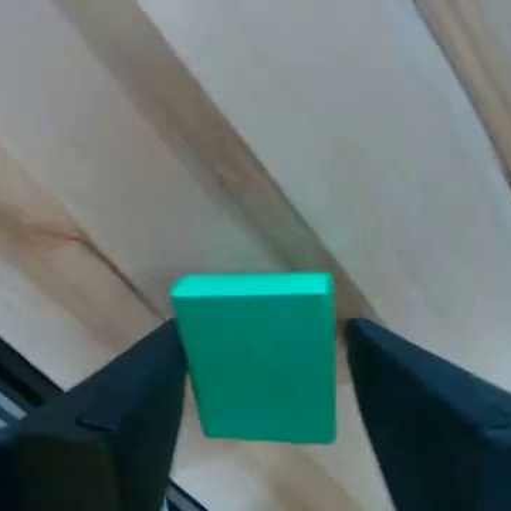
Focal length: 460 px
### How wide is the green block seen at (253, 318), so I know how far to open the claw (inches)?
Best guess: 1.1 inches.

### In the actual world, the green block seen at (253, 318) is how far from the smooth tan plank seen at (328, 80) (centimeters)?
4.4 centimeters

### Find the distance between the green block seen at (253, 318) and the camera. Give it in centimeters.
Looks like 8.7 centimeters.

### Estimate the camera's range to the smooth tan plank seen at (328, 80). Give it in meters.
The depth is 0.075 meters.

